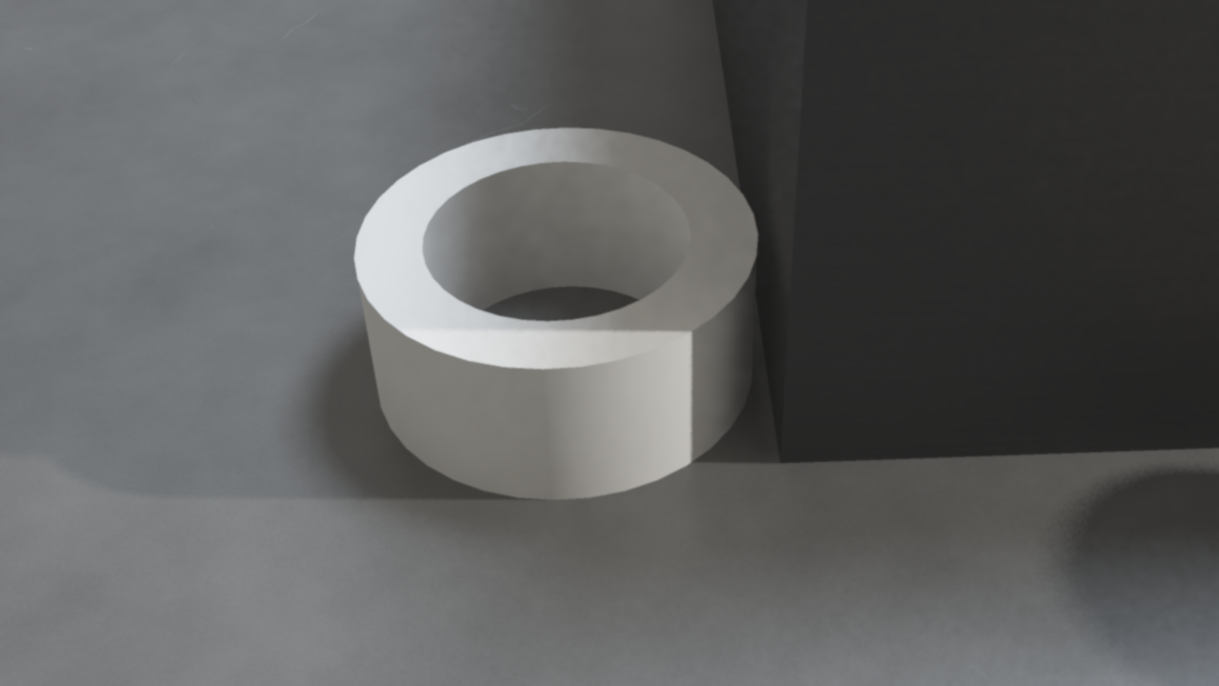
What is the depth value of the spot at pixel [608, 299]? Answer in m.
0.475 meters
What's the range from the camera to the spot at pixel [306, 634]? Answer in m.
0.376 meters
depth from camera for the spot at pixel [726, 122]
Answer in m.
0.553 meters
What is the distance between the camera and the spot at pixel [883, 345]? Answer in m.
0.389 meters
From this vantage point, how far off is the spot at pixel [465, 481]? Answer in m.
0.414 meters
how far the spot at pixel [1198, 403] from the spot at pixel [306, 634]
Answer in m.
0.246 meters
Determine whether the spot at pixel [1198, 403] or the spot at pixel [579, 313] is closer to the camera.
the spot at pixel [1198, 403]
